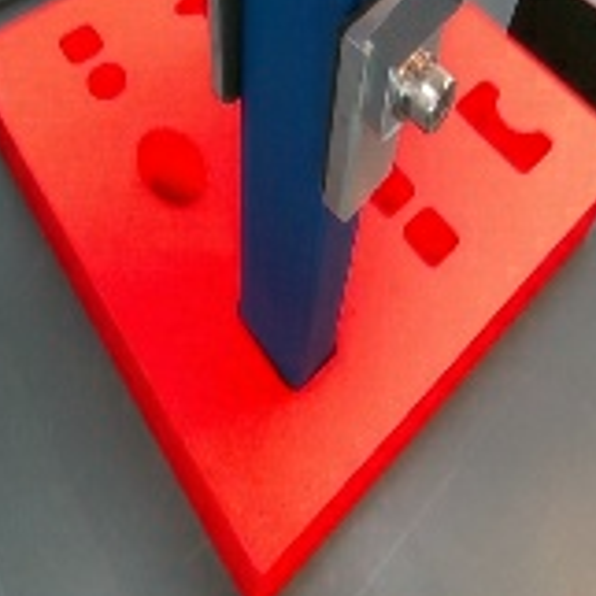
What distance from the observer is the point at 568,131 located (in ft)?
0.92

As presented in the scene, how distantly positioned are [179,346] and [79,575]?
0.08m

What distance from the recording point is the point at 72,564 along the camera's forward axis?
0.738 feet

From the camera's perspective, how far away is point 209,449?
0.20 metres

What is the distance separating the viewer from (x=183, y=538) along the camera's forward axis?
0.767ft

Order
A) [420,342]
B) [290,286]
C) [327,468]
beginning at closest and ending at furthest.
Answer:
[290,286] → [327,468] → [420,342]

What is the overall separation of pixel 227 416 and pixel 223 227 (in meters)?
0.06

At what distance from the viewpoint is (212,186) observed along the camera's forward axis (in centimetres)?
24.5

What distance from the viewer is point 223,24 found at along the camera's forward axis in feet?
0.45

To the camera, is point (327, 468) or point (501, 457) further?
point (501, 457)

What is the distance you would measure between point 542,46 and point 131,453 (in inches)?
11.61

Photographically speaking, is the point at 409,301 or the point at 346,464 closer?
the point at 346,464

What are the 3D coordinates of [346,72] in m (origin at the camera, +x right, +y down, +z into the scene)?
(0.010, -0.034, 0.116)

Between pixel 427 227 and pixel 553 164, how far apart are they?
6.7 cm

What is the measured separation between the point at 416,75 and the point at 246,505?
12.2 cm

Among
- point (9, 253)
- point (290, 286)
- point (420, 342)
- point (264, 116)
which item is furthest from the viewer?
point (9, 253)

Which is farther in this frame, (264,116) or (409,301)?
(409,301)

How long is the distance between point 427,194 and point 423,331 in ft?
0.17

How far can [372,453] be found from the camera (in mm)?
205

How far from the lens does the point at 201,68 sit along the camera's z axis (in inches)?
10.80

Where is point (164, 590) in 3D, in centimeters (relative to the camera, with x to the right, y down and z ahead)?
(-5.1, 8.4, 22.5)

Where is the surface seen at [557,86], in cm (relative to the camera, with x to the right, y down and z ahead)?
(13.0, -8.0, 29.4)

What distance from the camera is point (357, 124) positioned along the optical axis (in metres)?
0.12
